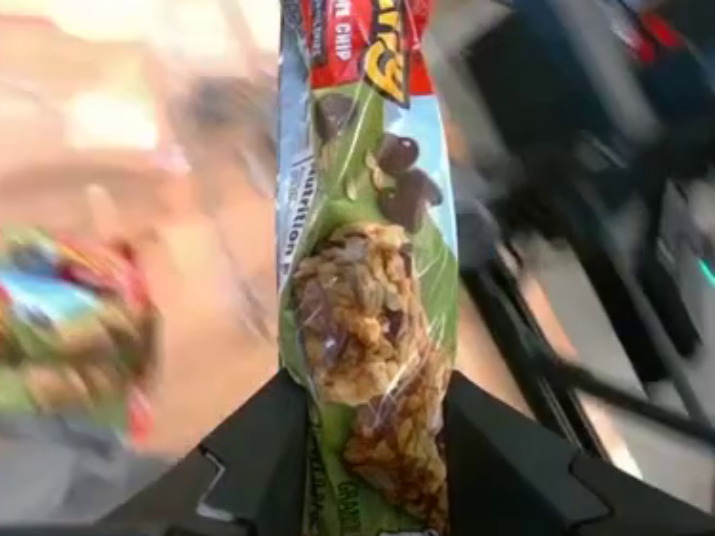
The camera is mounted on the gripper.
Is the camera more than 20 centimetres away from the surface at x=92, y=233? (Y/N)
Y
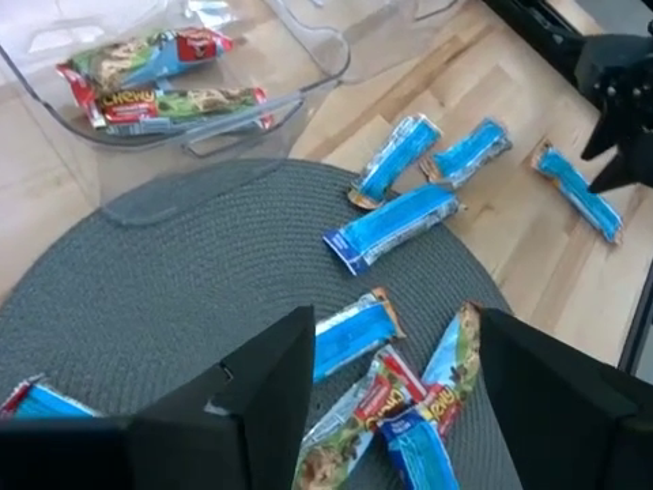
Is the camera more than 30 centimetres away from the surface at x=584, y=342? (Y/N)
Y
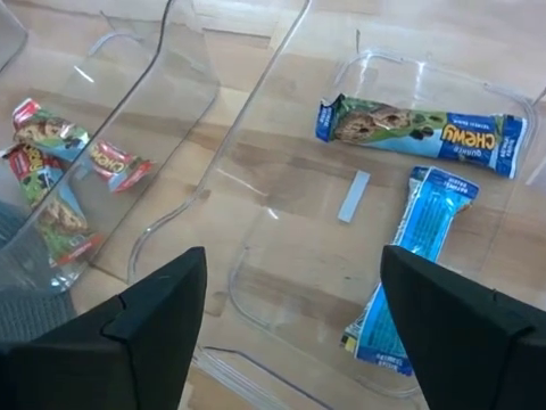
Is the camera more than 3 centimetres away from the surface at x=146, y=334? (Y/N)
Y
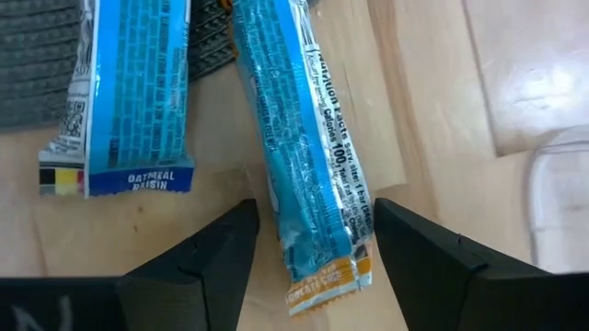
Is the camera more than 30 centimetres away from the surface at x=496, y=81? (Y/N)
N
